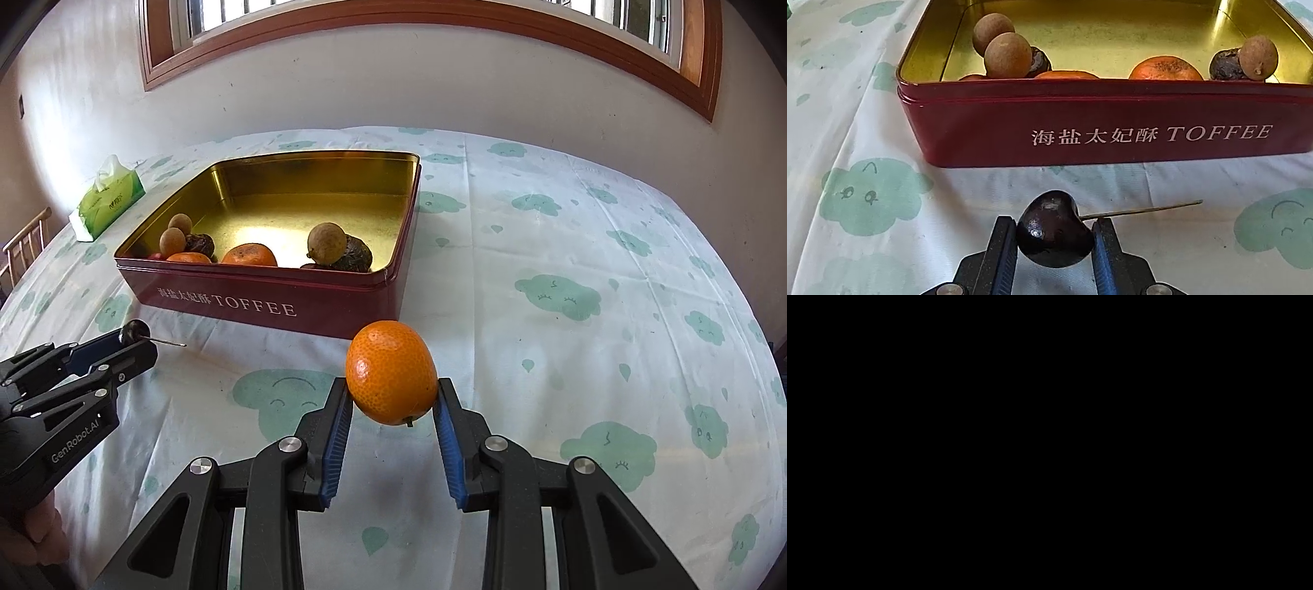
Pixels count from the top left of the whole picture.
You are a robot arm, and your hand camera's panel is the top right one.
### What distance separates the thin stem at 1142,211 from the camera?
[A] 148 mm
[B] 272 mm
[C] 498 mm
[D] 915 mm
[A]

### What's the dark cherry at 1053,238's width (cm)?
2.3 cm

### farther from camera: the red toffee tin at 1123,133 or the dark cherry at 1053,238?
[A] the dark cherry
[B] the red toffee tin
[B]

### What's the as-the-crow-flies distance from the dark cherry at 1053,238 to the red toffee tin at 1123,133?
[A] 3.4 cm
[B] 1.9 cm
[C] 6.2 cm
[C]

